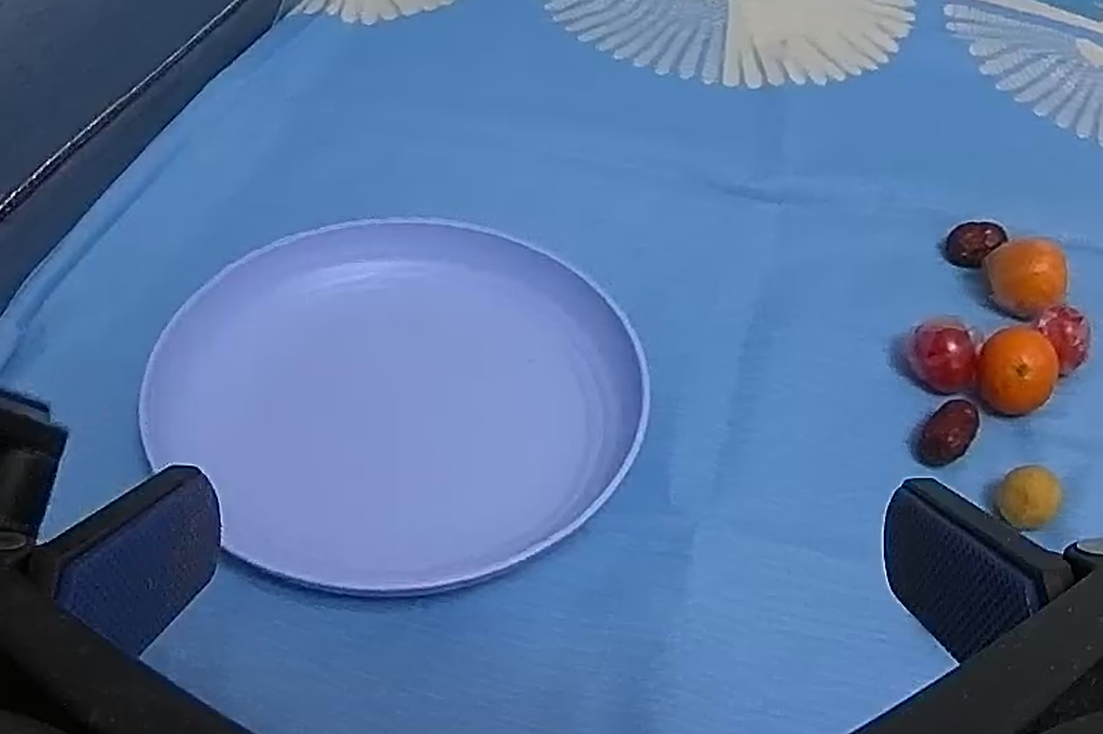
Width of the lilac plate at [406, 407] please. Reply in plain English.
Around 19.7 cm across.
